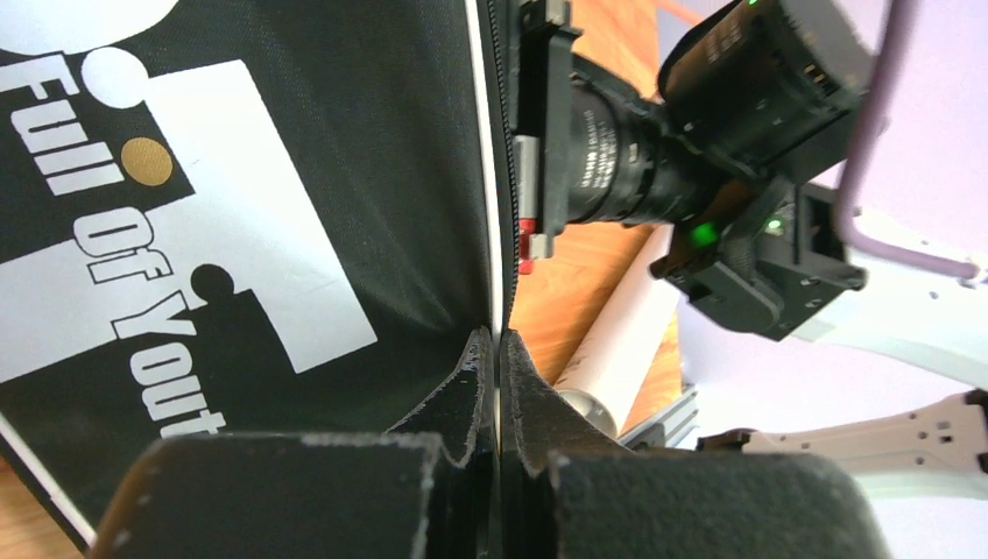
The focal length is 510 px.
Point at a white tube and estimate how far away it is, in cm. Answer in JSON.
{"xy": [598, 384], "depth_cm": 40.3}
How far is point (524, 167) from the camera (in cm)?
17.4
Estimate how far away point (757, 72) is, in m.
0.180
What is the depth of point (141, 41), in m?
0.139
